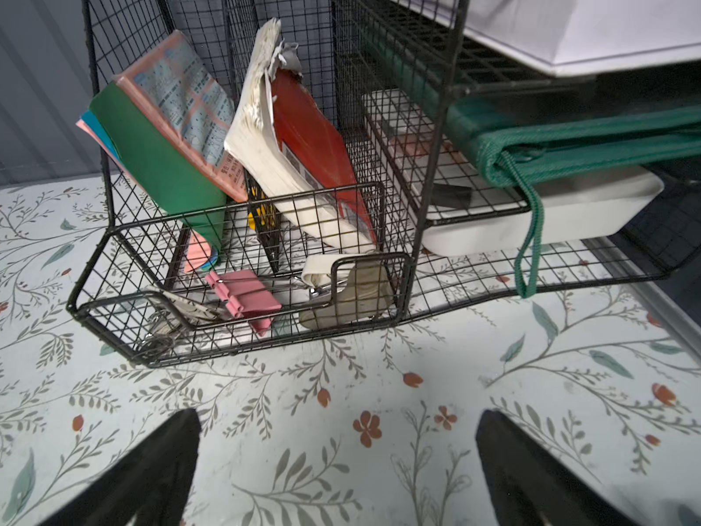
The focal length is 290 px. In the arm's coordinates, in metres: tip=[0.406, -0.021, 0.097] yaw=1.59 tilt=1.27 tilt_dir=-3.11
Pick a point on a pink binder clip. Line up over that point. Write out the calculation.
Pink binder clip: pixel (243, 296)
Spot straight below the gripper: (352, 489)
Error right in the picture ~ -0.072 m
Error up in the picture ~ 0.095 m
Picture right, in the arm's axes = (cos(yaw), sin(yaw)) = (cos(1.59), sin(1.59)) = (-0.019, 1.000)
Picture up, in the arm's axes = (-sin(yaw), cos(yaw)) = (-1.000, -0.019)
Move = error right * picture right + error up * picture up = -0.072 * (-0.019, 1.000) + 0.095 * (-1.000, -0.019) = (-0.094, -0.074) m
New position = tip + move = (0.406, -0.021) + (-0.094, -0.074) = (0.312, -0.095) m
Length of the move = sqrt((-0.094)**2 + (-0.074)**2) = 0.120 m
Lined up before the move (within 0.02 m)? 0.120 >= 0.02, so no
